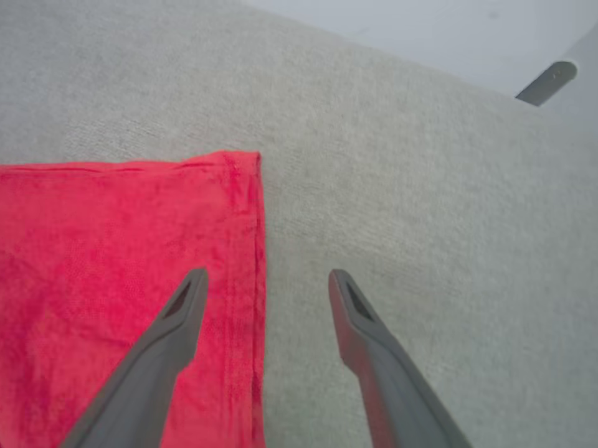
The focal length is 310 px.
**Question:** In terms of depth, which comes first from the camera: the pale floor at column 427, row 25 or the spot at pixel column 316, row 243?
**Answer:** spot at pixel column 316, row 243

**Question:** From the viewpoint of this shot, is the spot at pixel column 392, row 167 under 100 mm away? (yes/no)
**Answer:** no

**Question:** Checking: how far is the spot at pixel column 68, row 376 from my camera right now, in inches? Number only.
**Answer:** 6.1

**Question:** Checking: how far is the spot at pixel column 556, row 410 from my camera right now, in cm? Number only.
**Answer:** 21.3

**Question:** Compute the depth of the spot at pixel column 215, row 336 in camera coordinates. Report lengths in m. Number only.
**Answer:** 0.179

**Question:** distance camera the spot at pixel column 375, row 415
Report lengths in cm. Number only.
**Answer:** 7.4

